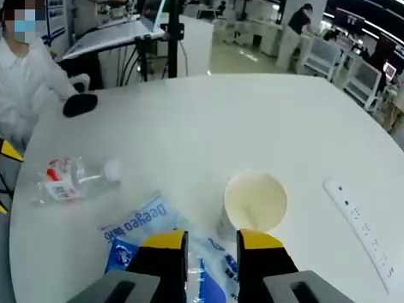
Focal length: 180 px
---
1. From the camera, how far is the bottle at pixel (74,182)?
The depth at the bottle at pixel (74,182) is 0.195 m.
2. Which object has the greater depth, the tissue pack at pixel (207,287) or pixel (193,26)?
Of the tissue pack at pixel (207,287) and pixel (193,26), the camera is farther from pixel (193,26).
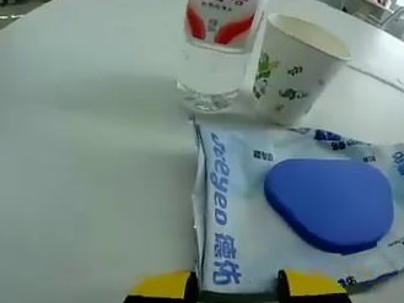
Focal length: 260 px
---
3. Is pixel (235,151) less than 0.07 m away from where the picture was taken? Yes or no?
No.
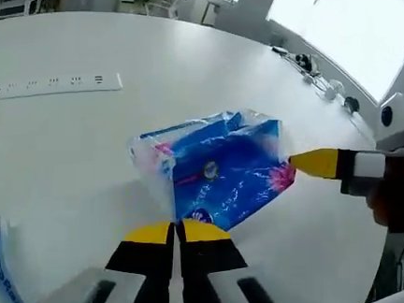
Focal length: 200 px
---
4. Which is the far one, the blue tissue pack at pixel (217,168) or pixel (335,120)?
Checking the blue tissue pack at pixel (217,168) against pixel (335,120), the farther from the camera turns out to be pixel (335,120).
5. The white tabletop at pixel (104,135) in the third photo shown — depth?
The depth of the white tabletop at pixel (104,135) in the third photo shown is 0.231 m.
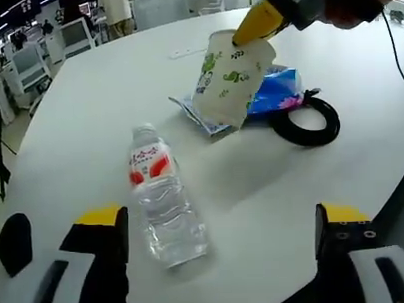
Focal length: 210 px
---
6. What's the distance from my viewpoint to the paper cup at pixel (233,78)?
The camera sees the paper cup at pixel (233,78) at a depth of 0.177 m.
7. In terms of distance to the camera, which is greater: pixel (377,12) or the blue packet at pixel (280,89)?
When pixel (377,12) and the blue packet at pixel (280,89) are compared by camera distance, the farther is the blue packet at pixel (280,89).
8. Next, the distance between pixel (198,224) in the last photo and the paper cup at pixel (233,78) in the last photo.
In the real scene, pixel (198,224) in the last photo and the paper cup at pixel (233,78) in the last photo are separated by 0.132 m, point to point.
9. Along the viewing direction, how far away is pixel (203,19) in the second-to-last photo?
The estimated depth of pixel (203,19) in the second-to-last photo from the camera is 2.524 m.
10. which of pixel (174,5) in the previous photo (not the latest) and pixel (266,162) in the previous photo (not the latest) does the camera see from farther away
Seen from the camera, of pixel (174,5) in the previous photo (not the latest) and pixel (266,162) in the previous photo (not the latest) the further one is pixel (174,5) in the previous photo (not the latest).
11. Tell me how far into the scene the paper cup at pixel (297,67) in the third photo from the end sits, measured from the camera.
The depth of the paper cup at pixel (297,67) in the third photo from the end is 0.170 m.
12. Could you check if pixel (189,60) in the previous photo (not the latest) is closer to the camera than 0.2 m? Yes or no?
No.
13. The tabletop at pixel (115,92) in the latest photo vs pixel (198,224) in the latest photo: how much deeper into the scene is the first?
The distance from the camera to the tabletop at pixel (115,92) in the latest photo exceeds that to pixel (198,224) in the latest photo by 0.276 m.
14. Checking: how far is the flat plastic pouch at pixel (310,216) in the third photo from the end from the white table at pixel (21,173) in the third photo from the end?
From the flat plastic pouch at pixel (310,216) in the third photo from the end to the white table at pixel (21,173) in the third photo from the end it is 0.195 m.
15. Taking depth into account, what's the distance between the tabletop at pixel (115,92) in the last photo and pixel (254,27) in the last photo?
Taking depth into account, the tabletop at pixel (115,92) in the last photo and pixel (254,27) in the last photo are 0.391 m apart.
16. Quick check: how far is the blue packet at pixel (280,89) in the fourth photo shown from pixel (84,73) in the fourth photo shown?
distance from the blue packet at pixel (280,89) in the fourth photo shown to pixel (84,73) in the fourth photo shown is roughly 0.649 m
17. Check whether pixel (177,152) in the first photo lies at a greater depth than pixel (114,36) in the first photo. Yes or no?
No.
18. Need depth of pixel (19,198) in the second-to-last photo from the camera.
The range from the camera to pixel (19,198) in the second-to-last photo is 0.133 m.
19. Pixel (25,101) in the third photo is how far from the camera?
Pixel (25,101) in the third photo has a depth from the camera of 0.203 m.
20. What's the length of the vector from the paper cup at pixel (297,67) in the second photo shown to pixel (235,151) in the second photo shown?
In the real scene, the paper cup at pixel (297,67) in the second photo shown and pixel (235,151) in the second photo shown are separated by 0.077 m, point to point.
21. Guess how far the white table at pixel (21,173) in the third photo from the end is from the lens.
The white table at pixel (21,173) in the third photo from the end is at a depth of 0.149 m.
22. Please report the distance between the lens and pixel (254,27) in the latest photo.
Relative to the camera, pixel (254,27) in the latest photo sits at a depth of 0.154 m.
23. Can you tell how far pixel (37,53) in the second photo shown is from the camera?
The depth of pixel (37,53) in the second photo shown is 0.255 m.
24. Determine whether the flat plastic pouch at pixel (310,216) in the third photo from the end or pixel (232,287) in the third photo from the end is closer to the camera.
Of pixel (232,287) in the third photo from the end and the flat plastic pouch at pixel (310,216) in the third photo from the end, the one nearer the lens is pixel (232,287) in the third photo from the end.
